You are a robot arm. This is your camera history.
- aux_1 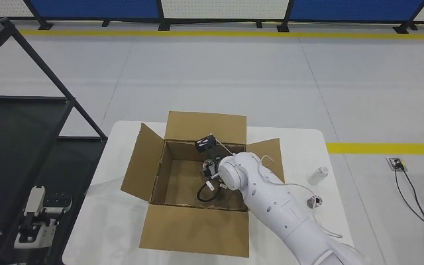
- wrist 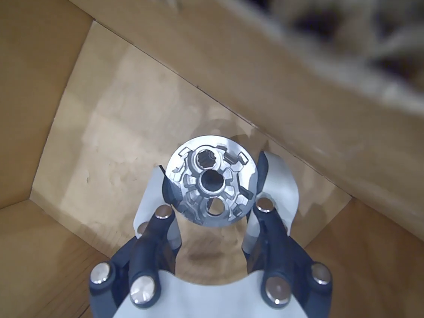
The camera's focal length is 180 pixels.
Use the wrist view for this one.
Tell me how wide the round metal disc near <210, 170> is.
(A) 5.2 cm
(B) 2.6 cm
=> A
